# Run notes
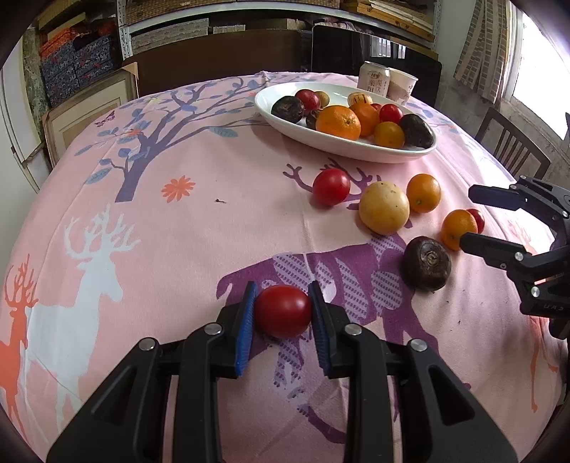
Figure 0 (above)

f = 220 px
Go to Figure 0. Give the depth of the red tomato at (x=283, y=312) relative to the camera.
0.097 m.
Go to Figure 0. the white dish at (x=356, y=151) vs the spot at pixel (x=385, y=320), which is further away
The white dish at (x=356, y=151).
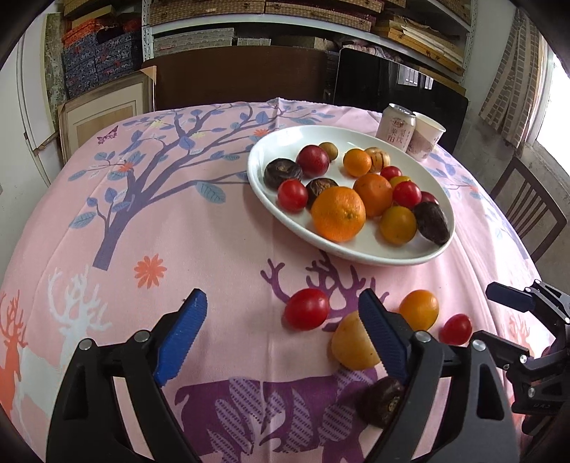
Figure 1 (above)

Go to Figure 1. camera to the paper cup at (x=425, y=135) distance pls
0.305 m.
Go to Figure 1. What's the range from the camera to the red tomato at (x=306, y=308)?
0.134 m.
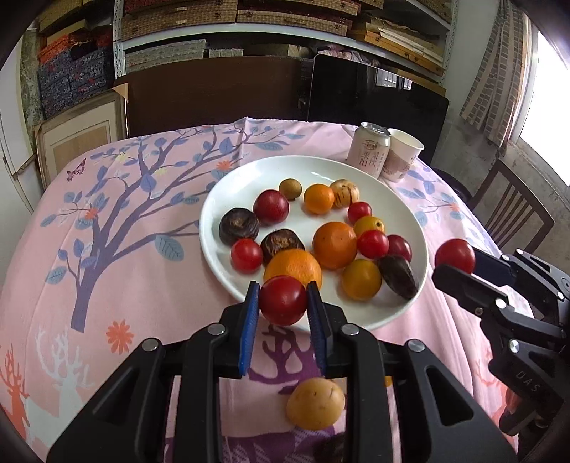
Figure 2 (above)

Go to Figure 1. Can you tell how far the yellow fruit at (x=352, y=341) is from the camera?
0.118 m.
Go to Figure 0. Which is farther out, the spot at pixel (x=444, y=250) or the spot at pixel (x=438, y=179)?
The spot at pixel (x=438, y=179).
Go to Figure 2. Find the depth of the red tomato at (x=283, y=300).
0.110 m.
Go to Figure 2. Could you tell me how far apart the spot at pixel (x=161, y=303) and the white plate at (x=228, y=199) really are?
0.137 m.
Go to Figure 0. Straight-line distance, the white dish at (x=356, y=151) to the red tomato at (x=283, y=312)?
0.157 m.
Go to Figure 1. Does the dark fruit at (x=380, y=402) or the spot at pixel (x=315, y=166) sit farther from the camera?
The spot at pixel (x=315, y=166).
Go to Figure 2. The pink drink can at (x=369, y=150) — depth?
0.308 m.
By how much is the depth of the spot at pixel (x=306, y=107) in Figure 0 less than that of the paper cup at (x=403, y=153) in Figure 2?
0.069 m.
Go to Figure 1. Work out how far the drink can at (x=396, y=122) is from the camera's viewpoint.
0.298 m.
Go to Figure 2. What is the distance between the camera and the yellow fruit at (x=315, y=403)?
0.111 m.
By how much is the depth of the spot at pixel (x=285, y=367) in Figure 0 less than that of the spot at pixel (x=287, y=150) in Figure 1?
0.175 m.
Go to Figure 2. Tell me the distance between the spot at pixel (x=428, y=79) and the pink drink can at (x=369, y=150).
1.364 m.
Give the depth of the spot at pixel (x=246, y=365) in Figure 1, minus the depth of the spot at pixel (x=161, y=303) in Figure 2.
-0.046 m.
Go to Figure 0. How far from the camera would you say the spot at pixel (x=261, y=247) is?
0.148 m.
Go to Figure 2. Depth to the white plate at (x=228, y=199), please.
0.248 m.
